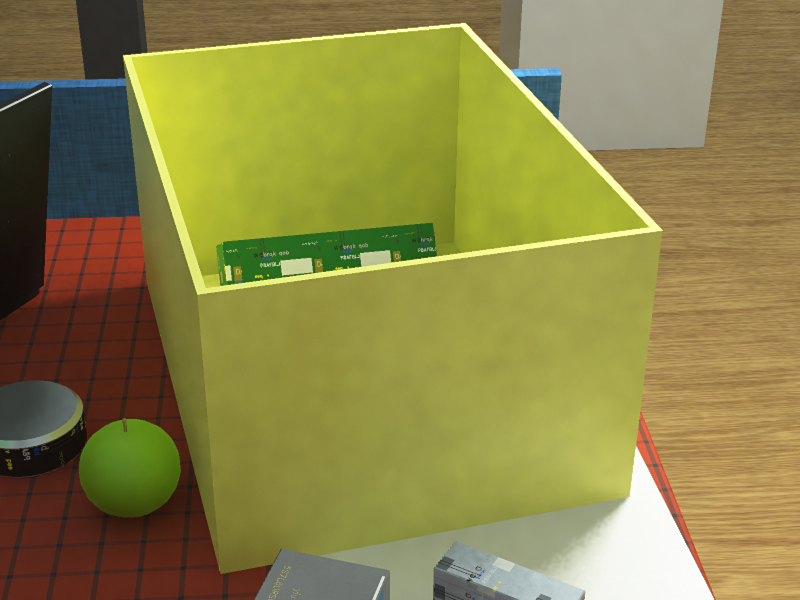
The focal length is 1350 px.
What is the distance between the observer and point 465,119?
47.81 inches

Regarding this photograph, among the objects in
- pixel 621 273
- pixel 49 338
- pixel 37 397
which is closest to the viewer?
pixel 621 273

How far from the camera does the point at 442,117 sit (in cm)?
123.1

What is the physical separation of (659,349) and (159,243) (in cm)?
168.7

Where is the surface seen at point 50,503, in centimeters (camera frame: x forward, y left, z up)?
(97.3, 25.2, -14.7)

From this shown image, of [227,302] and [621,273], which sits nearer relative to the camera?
[227,302]

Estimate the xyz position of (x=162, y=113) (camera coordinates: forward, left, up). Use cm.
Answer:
(115.3, 20.3, 15.9)

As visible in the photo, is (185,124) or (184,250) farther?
(185,124)

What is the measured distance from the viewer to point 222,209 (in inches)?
47.85

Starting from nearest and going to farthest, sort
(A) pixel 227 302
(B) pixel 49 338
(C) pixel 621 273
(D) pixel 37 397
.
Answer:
1. (A) pixel 227 302
2. (C) pixel 621 273
3. (D) pixel 37 397
4. (B) pixel 49 338

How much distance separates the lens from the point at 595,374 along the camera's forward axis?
91.4 cm

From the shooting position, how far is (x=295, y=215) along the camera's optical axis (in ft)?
4.066

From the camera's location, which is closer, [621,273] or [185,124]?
[621,273]

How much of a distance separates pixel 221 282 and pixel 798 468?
149.5 centimetres

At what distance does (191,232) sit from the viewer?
121.8cm

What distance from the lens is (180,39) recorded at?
3.960 metres

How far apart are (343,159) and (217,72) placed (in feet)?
0.474

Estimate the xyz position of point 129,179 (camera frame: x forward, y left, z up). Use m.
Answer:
(1.418, 0.284, 0.127)

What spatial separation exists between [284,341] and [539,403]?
0.624 ft

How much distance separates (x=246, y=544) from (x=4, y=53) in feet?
10.637

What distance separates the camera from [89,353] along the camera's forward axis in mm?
1140

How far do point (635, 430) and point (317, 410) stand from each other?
23.6 centimetres

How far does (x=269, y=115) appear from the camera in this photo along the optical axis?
118.2 centimetres
